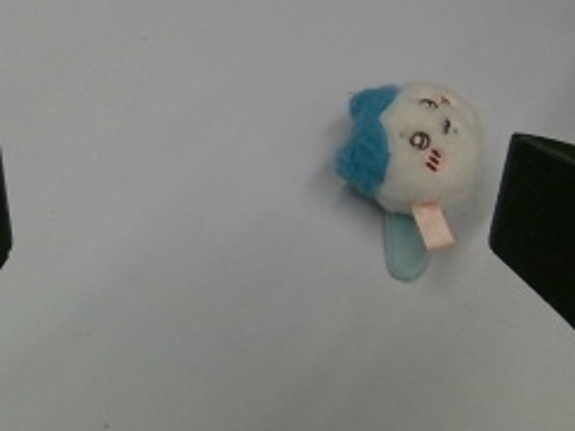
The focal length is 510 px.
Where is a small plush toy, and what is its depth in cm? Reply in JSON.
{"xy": [408, 154], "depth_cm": 19.8}
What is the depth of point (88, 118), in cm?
26.8
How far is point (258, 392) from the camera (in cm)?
17.5
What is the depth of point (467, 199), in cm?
21.8
